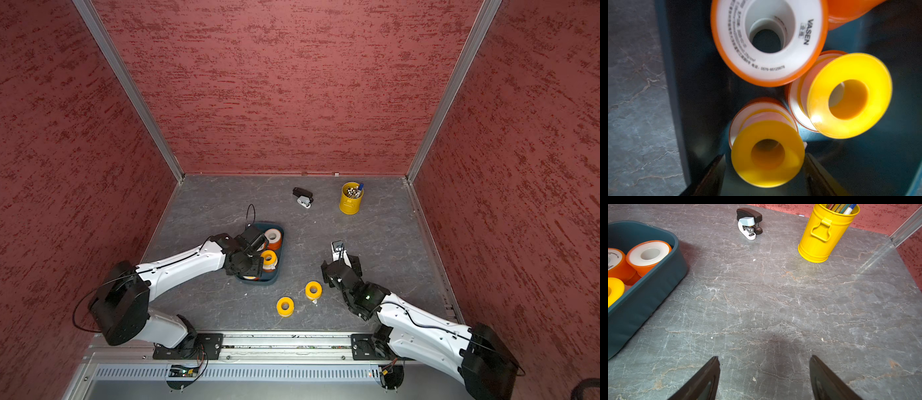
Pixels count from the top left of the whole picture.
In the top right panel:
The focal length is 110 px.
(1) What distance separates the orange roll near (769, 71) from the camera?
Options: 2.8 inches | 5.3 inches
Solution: 2.8 inches
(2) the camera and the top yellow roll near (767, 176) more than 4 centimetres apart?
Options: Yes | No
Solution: Yes
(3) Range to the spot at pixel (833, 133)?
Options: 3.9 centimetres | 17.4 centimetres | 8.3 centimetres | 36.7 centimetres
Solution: 8.3 centimetres
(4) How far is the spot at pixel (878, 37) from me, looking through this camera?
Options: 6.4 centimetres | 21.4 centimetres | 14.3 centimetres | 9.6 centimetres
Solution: 9.6 centimetres
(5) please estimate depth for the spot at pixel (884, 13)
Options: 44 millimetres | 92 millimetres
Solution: 92 millimetres
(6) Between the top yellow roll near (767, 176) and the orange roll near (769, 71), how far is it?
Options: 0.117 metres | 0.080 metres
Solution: 0.080 metres
